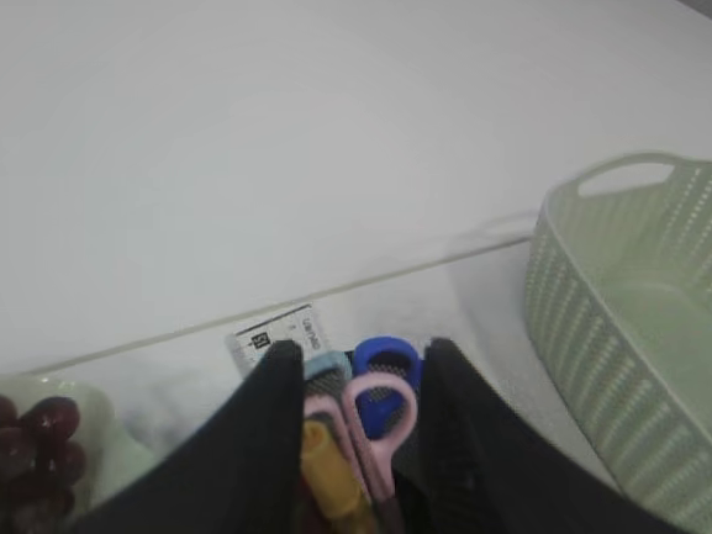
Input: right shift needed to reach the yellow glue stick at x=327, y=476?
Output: Nope.
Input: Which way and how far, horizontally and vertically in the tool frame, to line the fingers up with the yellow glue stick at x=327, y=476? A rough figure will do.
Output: 1cm left, 7cm down.
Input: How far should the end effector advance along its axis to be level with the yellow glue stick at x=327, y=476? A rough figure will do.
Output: 5cm.
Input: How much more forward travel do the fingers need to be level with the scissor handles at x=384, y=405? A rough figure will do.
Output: 9cm.
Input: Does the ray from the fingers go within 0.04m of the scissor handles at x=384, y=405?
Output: Nope.
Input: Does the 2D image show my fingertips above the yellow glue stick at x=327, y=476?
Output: Yep.
